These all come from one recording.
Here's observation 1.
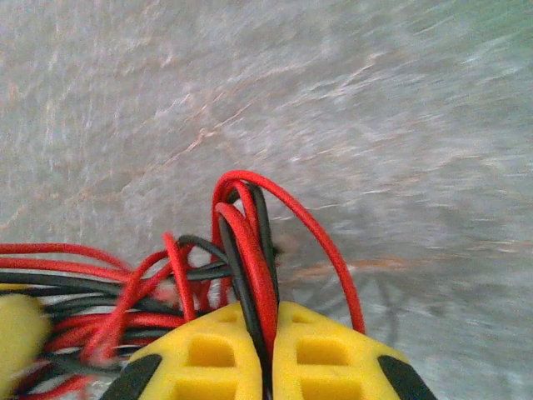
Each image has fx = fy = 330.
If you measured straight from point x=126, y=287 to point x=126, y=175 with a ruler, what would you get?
Estimated: 149 millimeters.
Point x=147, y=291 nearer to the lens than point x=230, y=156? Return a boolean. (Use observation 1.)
true
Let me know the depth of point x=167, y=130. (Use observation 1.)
It's 217 millimeters away.
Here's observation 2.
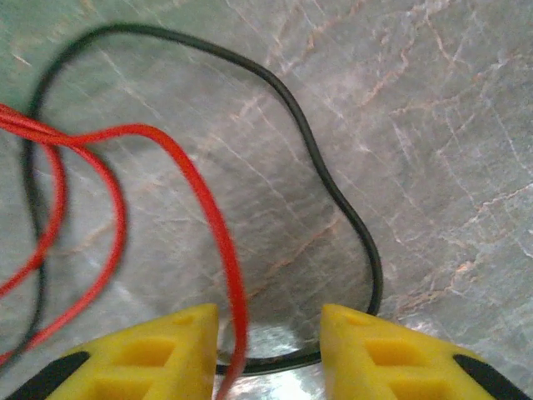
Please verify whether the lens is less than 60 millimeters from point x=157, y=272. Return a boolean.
false
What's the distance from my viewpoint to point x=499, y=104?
Looks like 104 millimeters.
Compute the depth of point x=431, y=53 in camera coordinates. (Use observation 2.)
105 millimeters.
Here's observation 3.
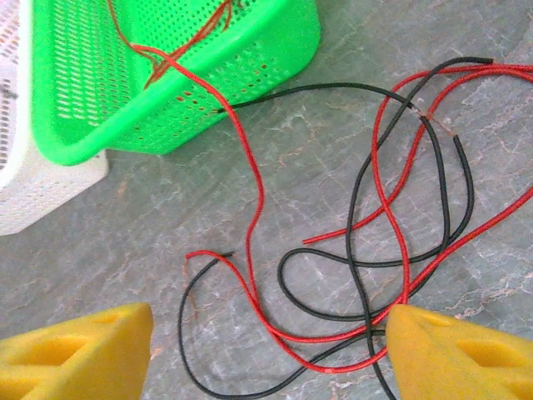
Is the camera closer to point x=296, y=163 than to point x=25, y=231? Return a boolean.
true
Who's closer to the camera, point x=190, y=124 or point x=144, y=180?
Point x=190, y=124 is closer to the camera.
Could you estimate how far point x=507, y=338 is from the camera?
Roughly 70 millimeters from the viewpoint.
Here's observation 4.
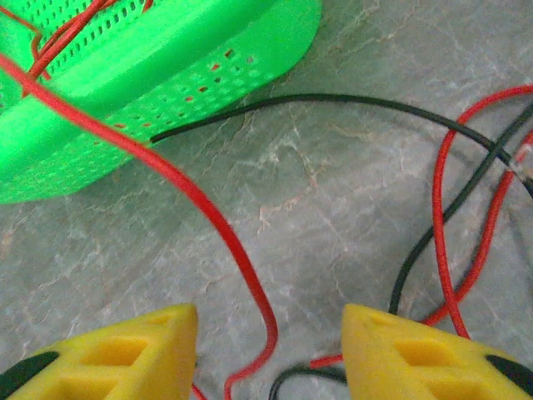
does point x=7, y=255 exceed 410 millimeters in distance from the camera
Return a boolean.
false
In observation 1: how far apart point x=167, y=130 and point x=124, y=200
Roughly 60 millimeters.
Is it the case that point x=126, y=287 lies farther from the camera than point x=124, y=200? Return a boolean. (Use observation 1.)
false
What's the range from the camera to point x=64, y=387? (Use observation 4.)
That's 58 millimeters.
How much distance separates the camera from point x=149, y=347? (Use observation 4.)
Estimated at 66 millimeters.
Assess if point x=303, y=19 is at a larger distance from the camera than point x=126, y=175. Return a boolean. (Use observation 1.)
false
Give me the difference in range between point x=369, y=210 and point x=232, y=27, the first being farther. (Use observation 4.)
74 millimeters.
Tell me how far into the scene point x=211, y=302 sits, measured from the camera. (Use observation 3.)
Estimated at 263 millimeters.
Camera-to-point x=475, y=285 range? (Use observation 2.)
Maybe 106 millimeters.
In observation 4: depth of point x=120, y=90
That's 76 millimeters.
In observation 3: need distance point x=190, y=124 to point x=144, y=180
That's roughly 100 millimeters.
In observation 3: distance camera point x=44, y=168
Approximately 285 millimeters.
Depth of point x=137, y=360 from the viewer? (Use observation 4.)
I'd say 62 millimeters.
